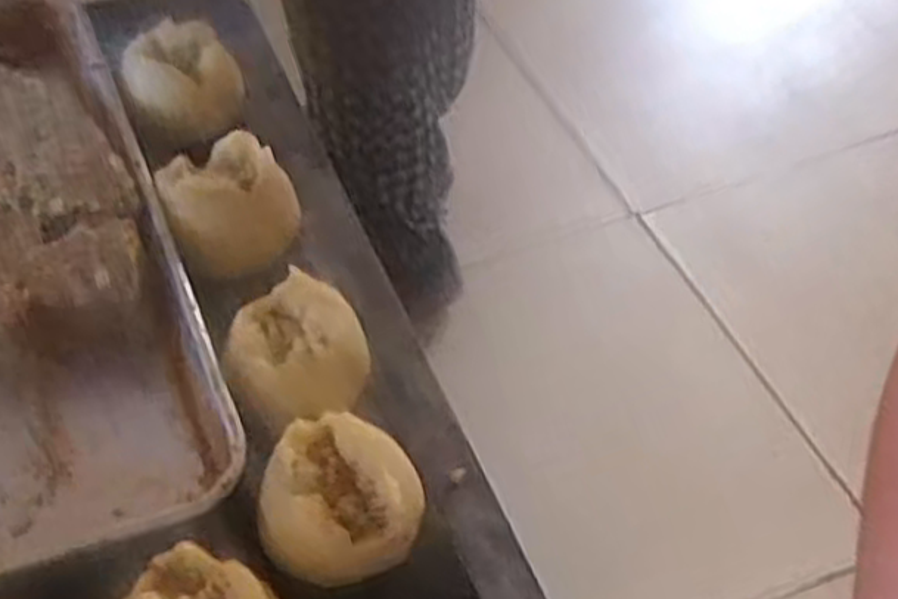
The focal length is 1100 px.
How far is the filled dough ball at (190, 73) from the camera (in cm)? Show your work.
Edge pixels: (183, 20), (183, 144)
True size ≈ 7.5 cm
Size in pixels = 144 - 20 = 124 px
Depth = focal length * true size / size in pixels = 1100 * 7.5 / 124 = 66.5 cm
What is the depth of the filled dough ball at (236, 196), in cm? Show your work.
Edge pixels: (213, 145), (269, 268)
True size ≈ 7.5 cm
Size in pixels = sqrt((269 - 213)^2 + (268 - 145)^2) = 135 px
Depth = focal length * true size / size in pixels = 1100 * 7.5 / 135 = 61.1 cm
